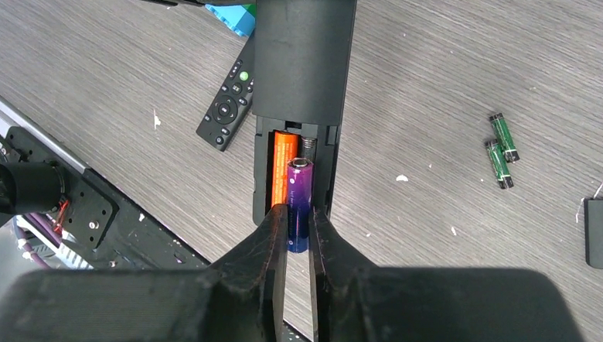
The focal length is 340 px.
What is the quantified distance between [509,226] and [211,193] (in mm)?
294

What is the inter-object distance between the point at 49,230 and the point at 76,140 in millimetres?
128

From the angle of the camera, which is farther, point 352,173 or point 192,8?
point 192,8

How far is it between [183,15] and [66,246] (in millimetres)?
327

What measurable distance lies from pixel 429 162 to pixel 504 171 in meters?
0.060

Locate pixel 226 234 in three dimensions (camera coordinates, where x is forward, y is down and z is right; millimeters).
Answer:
(367, 70, -82)

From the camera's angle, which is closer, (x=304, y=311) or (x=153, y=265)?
(x=304, y=311)

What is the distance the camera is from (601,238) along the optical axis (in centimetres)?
26.2

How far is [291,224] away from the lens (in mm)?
142

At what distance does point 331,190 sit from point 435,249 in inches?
7.74

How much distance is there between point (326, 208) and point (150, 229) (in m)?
0.311

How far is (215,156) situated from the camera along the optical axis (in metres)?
0.368

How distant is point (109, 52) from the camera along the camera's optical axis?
15.95 inches

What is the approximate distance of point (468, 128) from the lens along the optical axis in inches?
11.52

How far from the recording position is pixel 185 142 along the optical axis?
0.378 m

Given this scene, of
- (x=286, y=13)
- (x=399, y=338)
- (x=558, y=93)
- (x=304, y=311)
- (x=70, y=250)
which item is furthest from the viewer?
(x=70, y=250)

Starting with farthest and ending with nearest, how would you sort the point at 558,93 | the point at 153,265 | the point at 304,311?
the point at 153,265
the point at 304,311
the point at 558,93

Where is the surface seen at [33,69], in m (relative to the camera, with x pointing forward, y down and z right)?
(0.443, -0.135, -0.355)

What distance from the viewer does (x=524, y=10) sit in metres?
0.276

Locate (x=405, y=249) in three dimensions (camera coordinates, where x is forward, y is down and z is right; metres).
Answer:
(0.312, 0.074, 0.098)

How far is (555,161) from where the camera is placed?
0.274 metres

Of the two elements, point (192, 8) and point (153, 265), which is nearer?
point (192, 8)

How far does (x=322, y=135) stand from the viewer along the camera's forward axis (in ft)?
0.457
